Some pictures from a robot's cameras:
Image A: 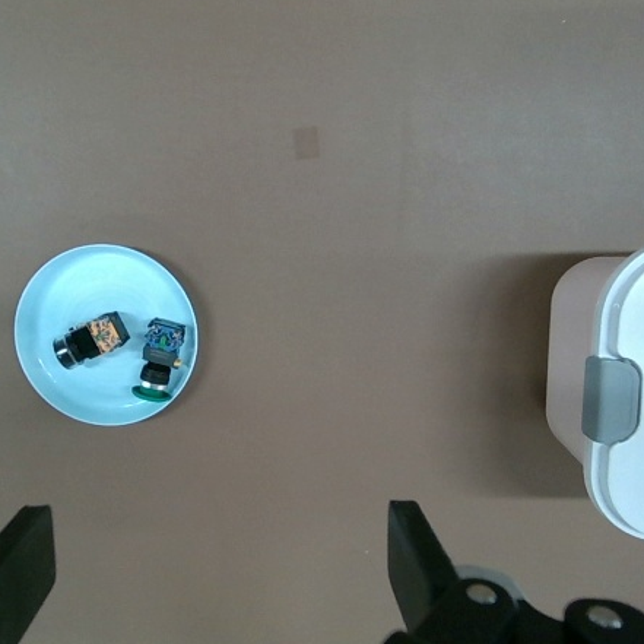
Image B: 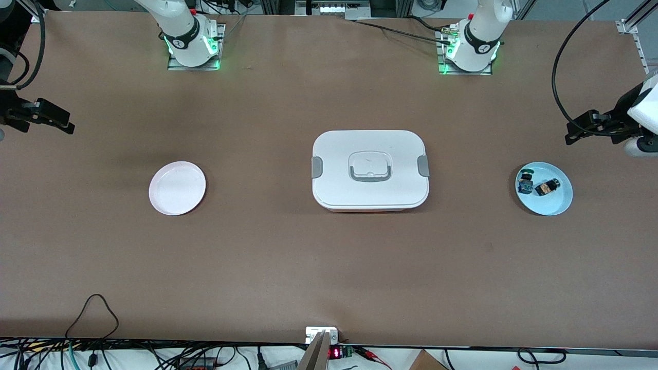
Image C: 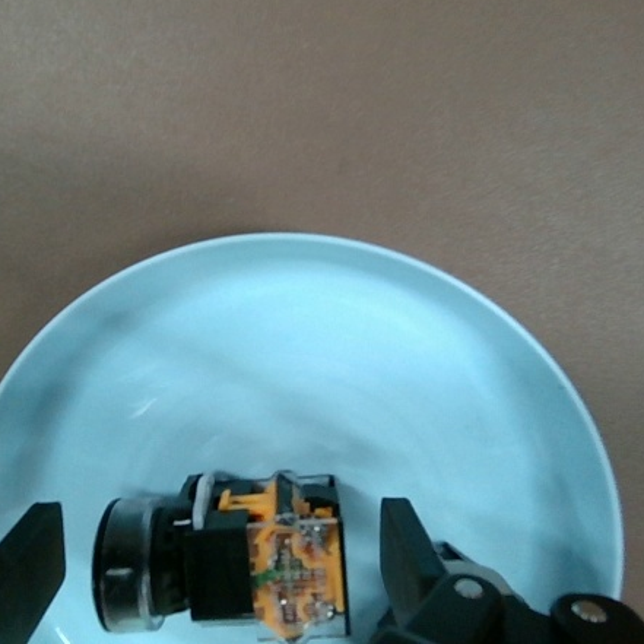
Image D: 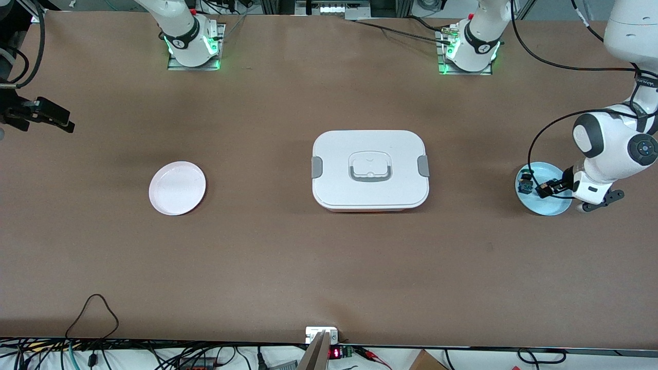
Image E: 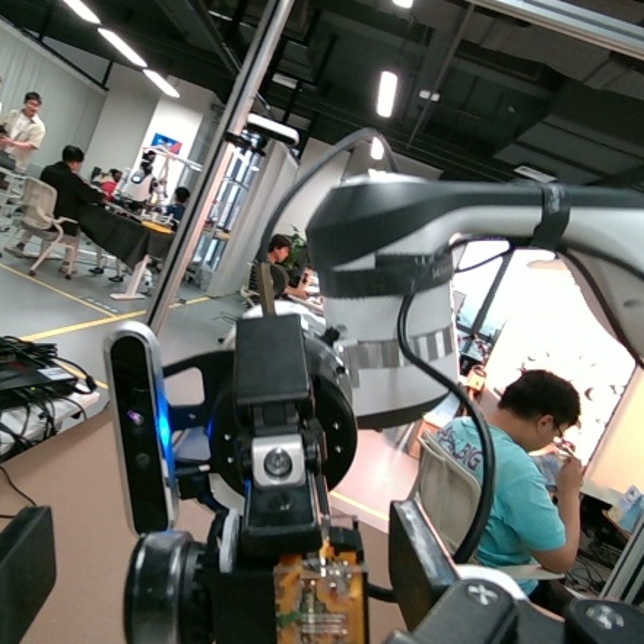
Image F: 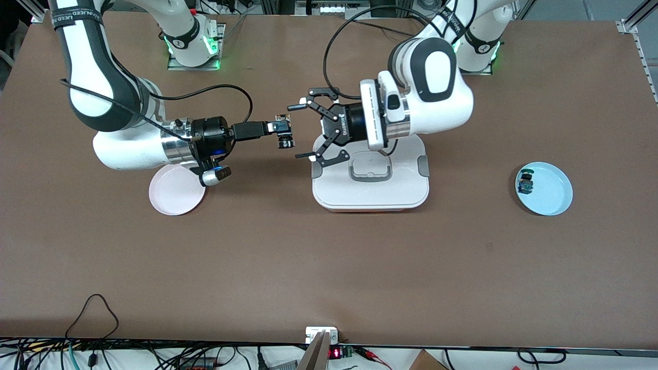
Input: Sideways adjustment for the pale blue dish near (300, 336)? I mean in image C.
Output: 22 mm right
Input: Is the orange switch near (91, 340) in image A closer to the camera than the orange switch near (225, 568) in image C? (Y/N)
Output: N
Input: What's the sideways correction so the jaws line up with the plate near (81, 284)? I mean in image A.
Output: 172 mm left
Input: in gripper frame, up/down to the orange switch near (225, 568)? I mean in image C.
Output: 6 mm down
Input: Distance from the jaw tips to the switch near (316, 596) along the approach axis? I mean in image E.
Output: 7 mm
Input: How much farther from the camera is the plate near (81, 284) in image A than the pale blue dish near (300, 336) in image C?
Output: 410 mm
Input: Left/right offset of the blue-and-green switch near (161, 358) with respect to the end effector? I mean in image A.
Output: 87 mm left
